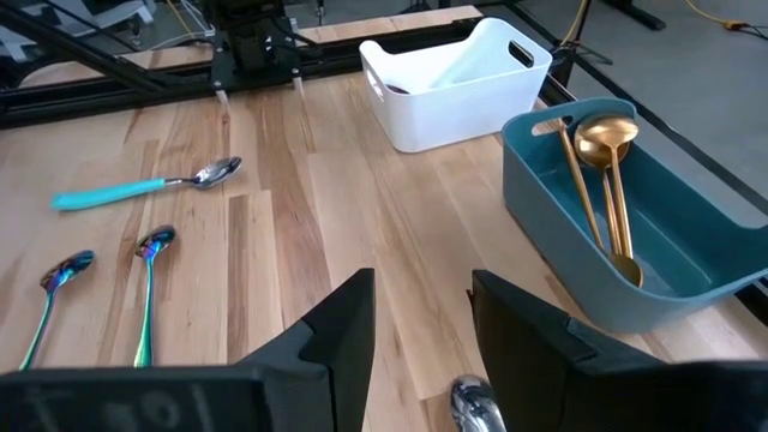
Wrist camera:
Input: Distance of the white bin seen at 468,83 from the lens?
Output: 40.0 centimetres.
Input: Which direction and how far sideways to align the fingertips with the teal bin seen at 700,253?
Output: Right: 25.1 centimetres.
Input: Sideways, where's the white bin seen at 468,83 compared to the fingertips?
Output: Right: 6.8 centimetres.
Input: What distance separates the teal bin seen at 700,253 from the camera?
Output: 32.8 centimetres.
